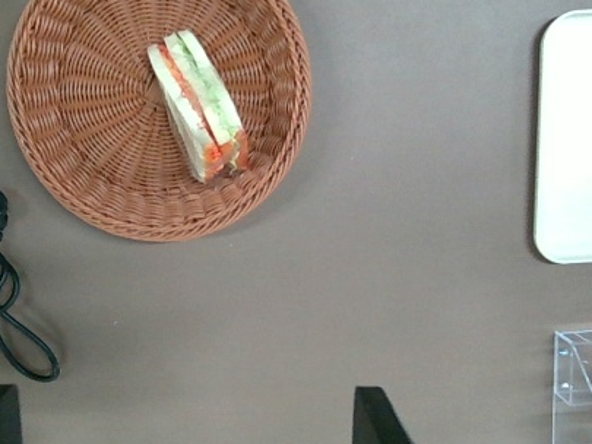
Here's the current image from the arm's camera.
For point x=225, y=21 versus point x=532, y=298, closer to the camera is point x=225, y=21.
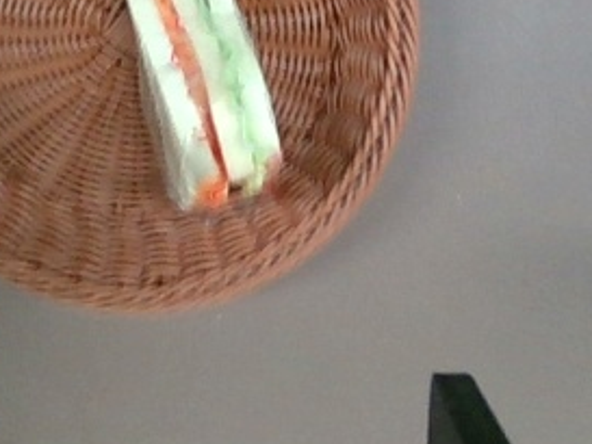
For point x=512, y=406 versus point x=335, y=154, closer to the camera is point x=335, y=154.
